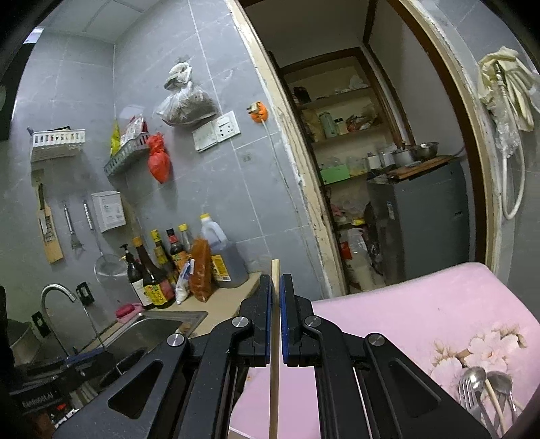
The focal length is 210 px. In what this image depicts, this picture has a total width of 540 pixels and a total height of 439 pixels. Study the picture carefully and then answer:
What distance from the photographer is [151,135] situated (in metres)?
0.70

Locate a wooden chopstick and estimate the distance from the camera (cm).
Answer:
(274, 371), 9.8 cm

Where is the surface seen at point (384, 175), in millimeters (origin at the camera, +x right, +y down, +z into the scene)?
(719, -335, 1154)

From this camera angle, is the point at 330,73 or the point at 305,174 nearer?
the point at 305,174

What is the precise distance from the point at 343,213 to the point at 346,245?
0.43 m

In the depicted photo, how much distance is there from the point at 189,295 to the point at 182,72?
2.663 feet

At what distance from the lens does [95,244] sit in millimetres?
598

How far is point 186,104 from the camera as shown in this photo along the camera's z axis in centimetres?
53.4

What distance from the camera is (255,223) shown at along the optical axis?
0.68 meters

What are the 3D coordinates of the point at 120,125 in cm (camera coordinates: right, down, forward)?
(-74.5, -50.6, 73.3)

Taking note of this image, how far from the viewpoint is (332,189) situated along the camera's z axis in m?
1.88

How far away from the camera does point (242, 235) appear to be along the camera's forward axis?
705 mm

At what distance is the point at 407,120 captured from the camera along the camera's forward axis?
1260 mm

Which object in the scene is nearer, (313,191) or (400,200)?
(313,191)

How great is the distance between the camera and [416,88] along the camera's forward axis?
0.88 meters

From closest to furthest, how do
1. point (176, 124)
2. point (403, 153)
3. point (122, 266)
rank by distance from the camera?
point (176, 124)
point (122, 266)
point (403, 153)

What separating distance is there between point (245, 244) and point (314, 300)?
31.6cm

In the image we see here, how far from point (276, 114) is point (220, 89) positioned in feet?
0.74

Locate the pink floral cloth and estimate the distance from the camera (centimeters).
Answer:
(422,321), 25.0 centimeters
